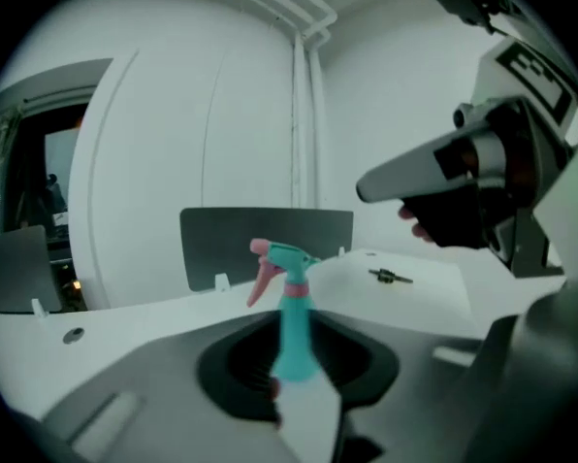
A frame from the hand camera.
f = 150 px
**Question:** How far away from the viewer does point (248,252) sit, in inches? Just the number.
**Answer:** 17.6

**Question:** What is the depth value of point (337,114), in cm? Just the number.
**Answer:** 93.2

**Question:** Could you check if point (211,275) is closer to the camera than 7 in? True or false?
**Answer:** false

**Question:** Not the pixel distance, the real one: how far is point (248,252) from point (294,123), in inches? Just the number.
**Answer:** 32.7

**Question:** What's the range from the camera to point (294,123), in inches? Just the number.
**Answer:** 31.3

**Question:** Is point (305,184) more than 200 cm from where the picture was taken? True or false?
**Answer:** false

